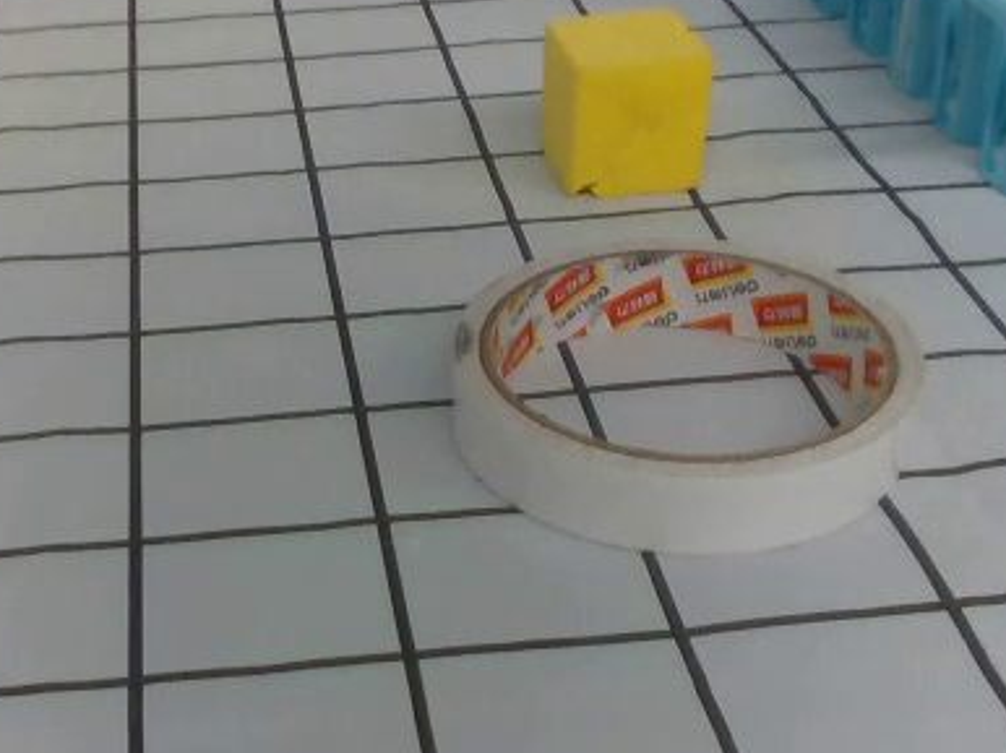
The z-distance from the camera to the yellow cube is 16.3 inches.
The physical width of the yellow cube comes out to 1.8 inches.
